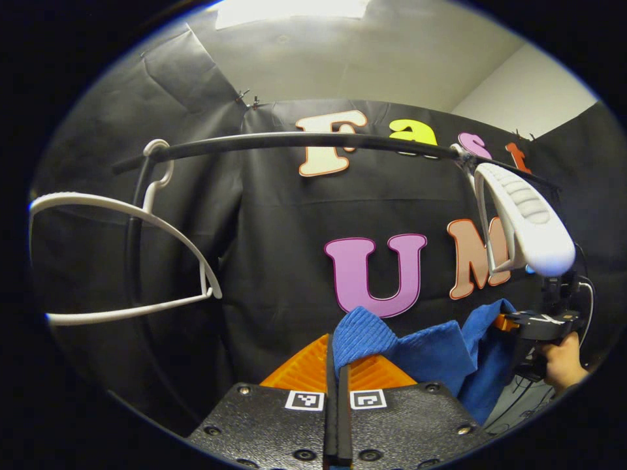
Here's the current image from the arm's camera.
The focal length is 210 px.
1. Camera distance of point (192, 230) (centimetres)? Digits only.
44.0
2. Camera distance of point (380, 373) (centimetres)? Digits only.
8.0
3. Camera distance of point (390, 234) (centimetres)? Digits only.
58.5
